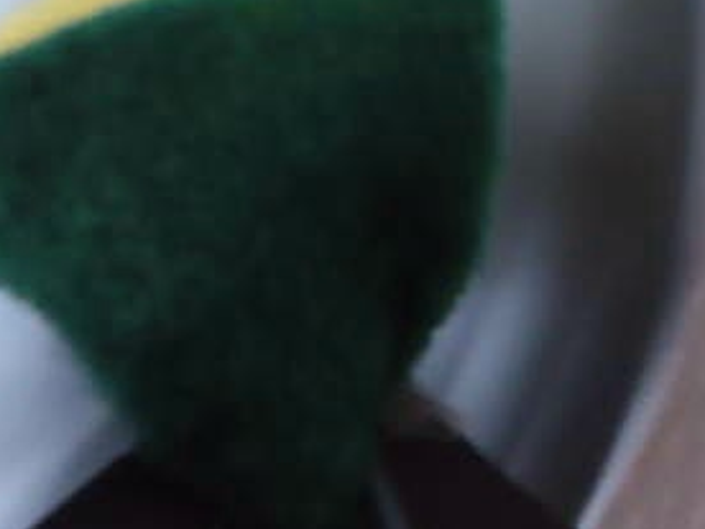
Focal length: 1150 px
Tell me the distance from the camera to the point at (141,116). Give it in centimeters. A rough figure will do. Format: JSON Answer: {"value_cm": 12}
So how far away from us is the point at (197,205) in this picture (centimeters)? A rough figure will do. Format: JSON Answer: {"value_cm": 11}
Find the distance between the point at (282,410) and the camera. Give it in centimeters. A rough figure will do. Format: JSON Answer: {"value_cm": 10}
